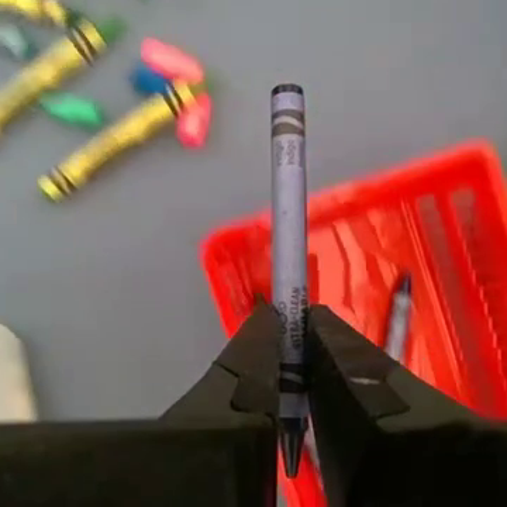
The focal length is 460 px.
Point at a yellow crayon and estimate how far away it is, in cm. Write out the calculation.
Position in the image: (158, 111)
Endpoints: (43, 194), (192, 86)
Size in the image = √((192 - 43)² + (194 - 86)²) = 184 px
Real size ≈ 8.0 cm
Depth = focal length · real size / size in the image = 460 · 8.0 / 184 = 20.0 cm
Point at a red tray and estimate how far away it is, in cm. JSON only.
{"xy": [420, 218], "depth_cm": 21.9}
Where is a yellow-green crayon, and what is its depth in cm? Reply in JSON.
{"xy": [71, 55], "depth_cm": 19.9}
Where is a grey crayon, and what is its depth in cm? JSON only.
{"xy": [289, 154], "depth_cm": 11.3}
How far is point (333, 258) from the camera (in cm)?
22.0
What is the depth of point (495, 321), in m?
0.194
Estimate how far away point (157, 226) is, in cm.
21.3
